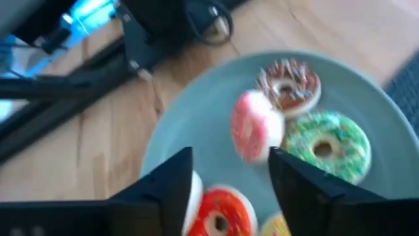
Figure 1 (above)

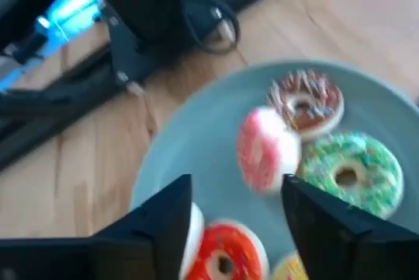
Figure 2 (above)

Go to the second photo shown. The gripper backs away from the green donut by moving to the left.
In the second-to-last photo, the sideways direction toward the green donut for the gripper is right.
